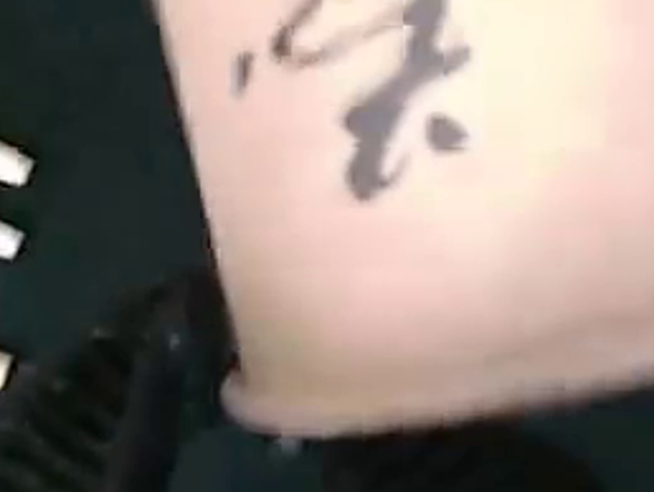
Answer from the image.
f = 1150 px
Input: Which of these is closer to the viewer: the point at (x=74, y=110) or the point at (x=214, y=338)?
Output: the point at (x=214, y=338)
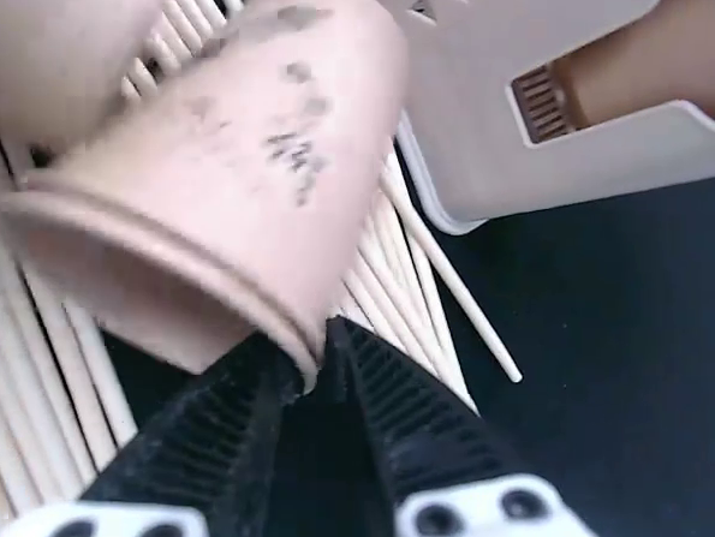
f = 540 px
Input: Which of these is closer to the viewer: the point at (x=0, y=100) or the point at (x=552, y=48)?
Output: the point at (x=0, y=100)
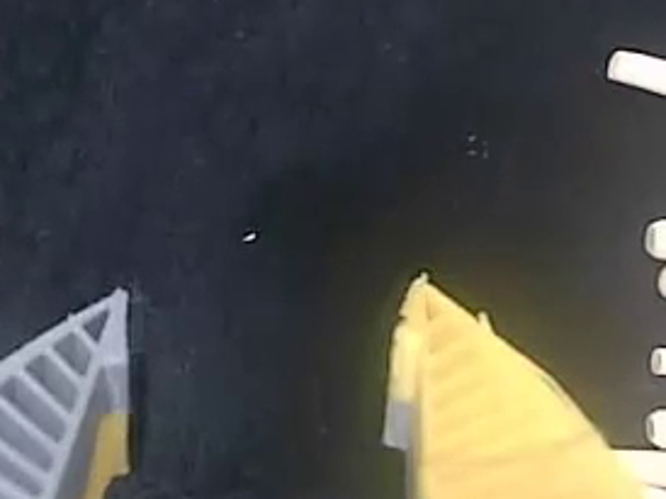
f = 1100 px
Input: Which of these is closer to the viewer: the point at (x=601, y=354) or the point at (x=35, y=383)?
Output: the point at (x=35, y=383)
